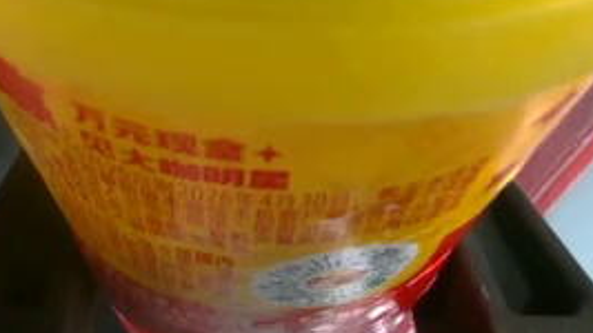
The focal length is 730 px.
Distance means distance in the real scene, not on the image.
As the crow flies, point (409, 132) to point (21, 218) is 6 cm.
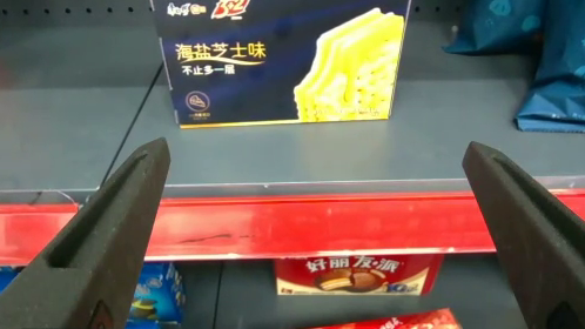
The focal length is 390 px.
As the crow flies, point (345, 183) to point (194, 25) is 15 cm.
